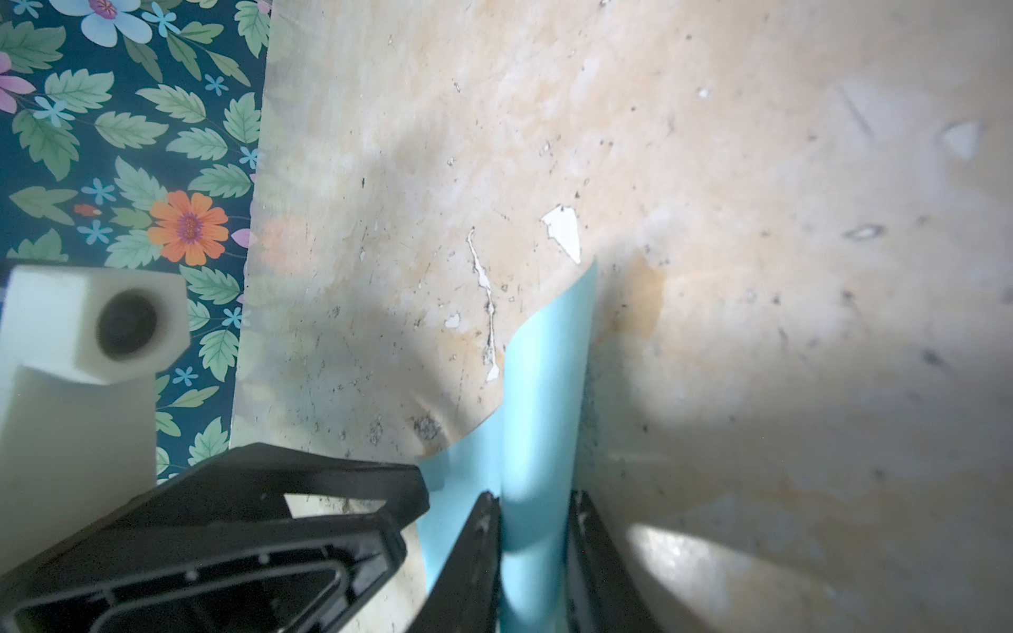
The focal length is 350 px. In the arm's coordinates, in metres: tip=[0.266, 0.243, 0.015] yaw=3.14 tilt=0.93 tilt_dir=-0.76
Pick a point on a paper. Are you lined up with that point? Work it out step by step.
Paper: pixel (515, 456)
Spot straight below the gripper: (549, 499)
Error right in the picture ~ 0.007 m (measured parallel to the ground, though from here the point appears left of the landing spot)
Error up in the picture ~ 0.016 m
Picture right, in the arm's axes = (cos(yaw), sin(yaw)) = (cos(3.14), sin(3.14)) = (-1.000, 0.002)
Picture up, in the arm's axes = (-sin(yaw), cos(yaw)) = (-0.002, -1.000)
Move = error right * picture right + error up * picture up = 0.007 * (-1.000, 0.002) + 0.016 * (-0.002, -1.000) = (-0.007, -0.016) m
Target = tip + move = (0.266, 0.243) + (-0.007, -0.016) = (0.259, 0.227) m
Distance to move = sqrt((-0.007)**2 + (-0.016)**2) = 0.017 m
Lined up (within 0.02 m)? 0.017 < 0.02, so yes
